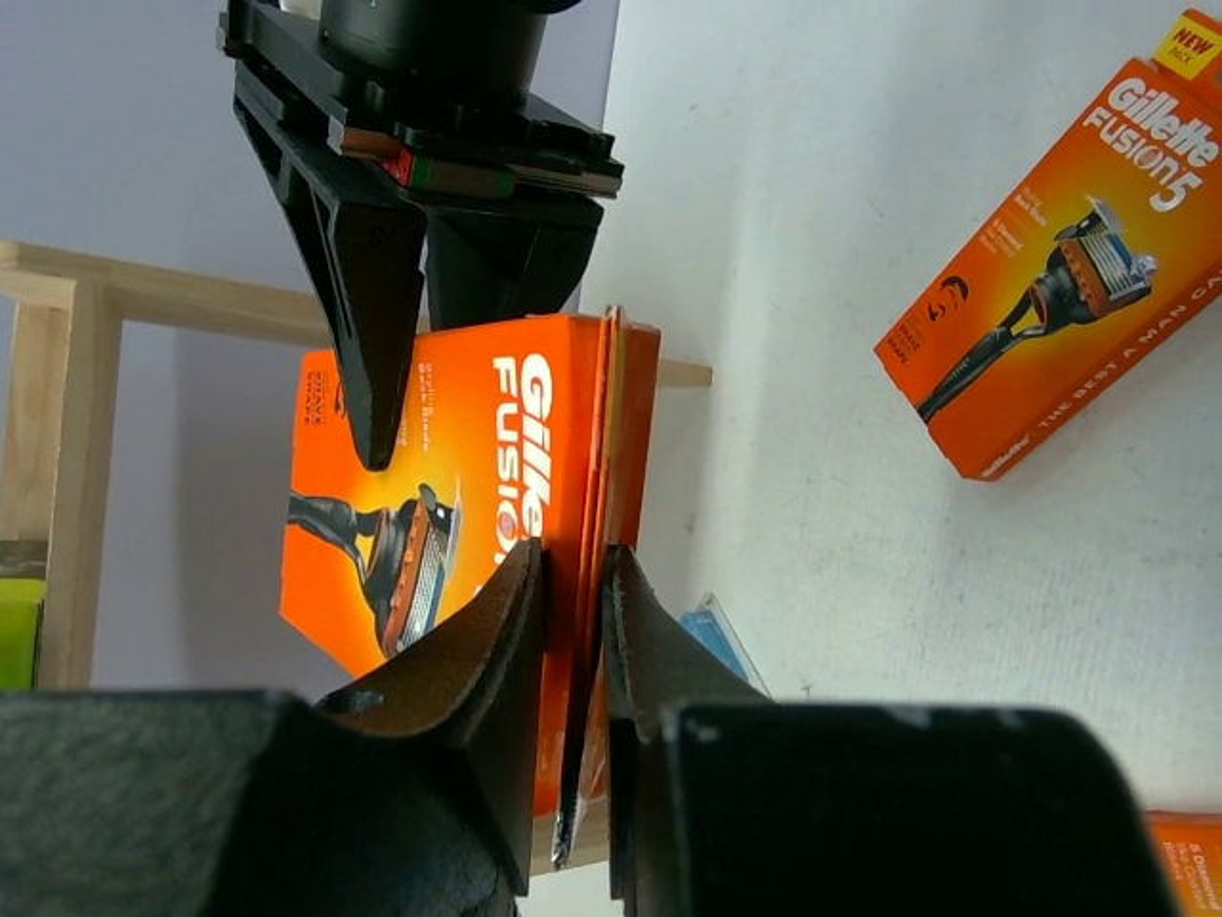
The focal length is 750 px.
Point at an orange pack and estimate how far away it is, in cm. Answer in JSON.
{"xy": [499, 463], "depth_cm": 16.6}
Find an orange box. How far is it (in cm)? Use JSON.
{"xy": [1096, 258], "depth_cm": 33.0}
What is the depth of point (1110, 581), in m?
0.34
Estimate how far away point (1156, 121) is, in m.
0.32
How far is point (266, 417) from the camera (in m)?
0.69
